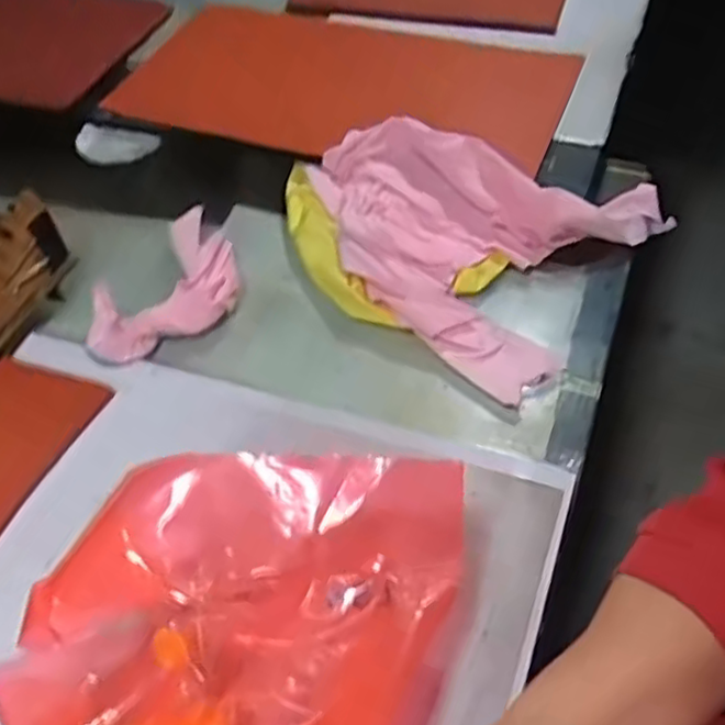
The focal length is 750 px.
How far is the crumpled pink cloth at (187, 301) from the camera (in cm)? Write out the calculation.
Endpoints: (92, 355), (231, 242)
True size ≈ 13.3 cm
Apparent size = √((231 − 92)² + (355 − 242)²) = 179 px
Distance = focal length × true size / apparent size = 750 × 13.3 / 179 = 55.7 cm
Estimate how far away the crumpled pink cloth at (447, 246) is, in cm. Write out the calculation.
Endpoints: (287, 199), (558, 362)
True size ≈ 24.5 cm
Apparent size = √((558 − 287)² + (362 − 199)²) = 316 px
Distance = focal length × true size / apparent size = 750 × 24.5 / 316 = 58.1 cm
